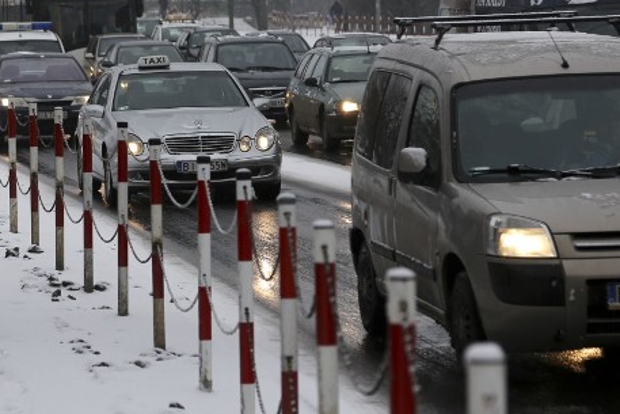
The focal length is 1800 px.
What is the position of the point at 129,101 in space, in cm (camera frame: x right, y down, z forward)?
(-203, -119, 2021)

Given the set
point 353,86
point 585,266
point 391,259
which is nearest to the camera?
point 585,266

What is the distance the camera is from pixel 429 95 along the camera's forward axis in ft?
33.3

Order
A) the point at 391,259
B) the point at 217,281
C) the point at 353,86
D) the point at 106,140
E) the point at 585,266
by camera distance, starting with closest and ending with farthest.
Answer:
the point at 585,266
the point at 391,259
the point at 217,281
the point at 106,140
the point at 353,86

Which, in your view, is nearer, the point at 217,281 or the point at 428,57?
the point at 428,57

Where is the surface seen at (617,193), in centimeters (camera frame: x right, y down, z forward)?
(153, -7, 904)

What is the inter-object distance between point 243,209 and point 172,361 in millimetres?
2242

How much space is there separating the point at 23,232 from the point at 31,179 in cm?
176

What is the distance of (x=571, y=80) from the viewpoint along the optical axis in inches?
391

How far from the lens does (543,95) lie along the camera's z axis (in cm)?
987

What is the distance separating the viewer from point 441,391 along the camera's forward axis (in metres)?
9.18

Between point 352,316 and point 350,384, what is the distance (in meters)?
2.35

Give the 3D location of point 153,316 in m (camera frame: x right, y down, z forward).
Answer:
(-0.89, 0.63, 10.35)

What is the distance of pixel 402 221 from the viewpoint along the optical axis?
10069mm

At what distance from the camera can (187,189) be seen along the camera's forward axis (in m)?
19.7

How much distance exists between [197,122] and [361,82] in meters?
9.18

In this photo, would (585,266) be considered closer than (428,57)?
Yes

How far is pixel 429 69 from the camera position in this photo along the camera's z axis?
1026cm

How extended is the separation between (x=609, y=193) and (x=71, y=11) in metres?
37.9

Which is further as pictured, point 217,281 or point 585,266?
point 217,281

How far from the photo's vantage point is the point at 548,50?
33.4 feet

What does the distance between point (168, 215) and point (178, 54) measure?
18748 mm

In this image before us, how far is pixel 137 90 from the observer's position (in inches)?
802
